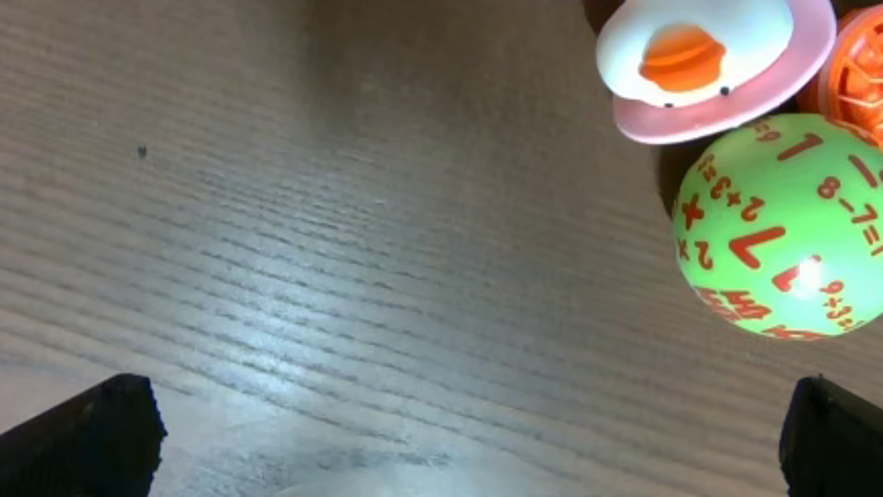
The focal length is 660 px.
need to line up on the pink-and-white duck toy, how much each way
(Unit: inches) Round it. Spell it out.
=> Three inches to the right, one inch up
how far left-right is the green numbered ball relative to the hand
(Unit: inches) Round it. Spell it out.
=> Three inches to the right
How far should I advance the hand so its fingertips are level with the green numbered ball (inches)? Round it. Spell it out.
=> Three inches
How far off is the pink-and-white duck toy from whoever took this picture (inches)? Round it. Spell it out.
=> Seven inches
